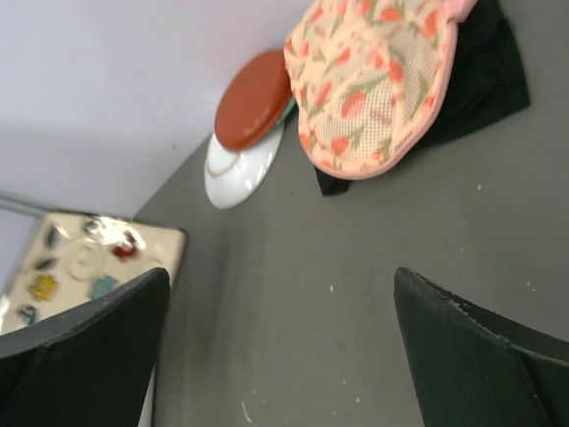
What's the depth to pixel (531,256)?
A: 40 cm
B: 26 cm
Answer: B: 26 cm
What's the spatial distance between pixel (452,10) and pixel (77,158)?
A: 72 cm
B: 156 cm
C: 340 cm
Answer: A: 72 cm
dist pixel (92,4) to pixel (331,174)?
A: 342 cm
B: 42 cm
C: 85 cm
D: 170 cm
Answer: B: 42 cm
